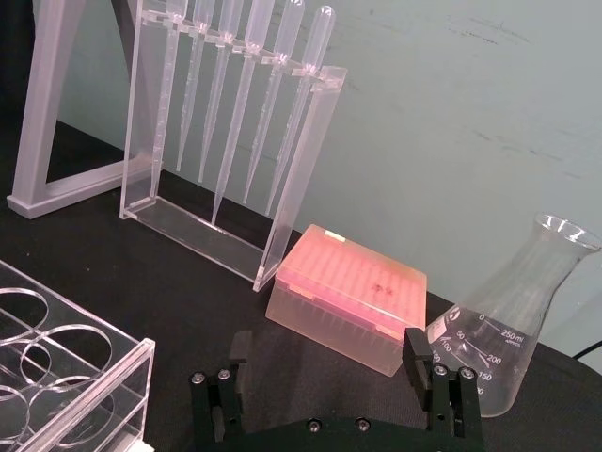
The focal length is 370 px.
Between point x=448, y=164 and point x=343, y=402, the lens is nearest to point x=343, y=402.
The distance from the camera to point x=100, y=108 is 81.6 cm.
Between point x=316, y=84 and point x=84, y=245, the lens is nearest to point x=316, y=84.
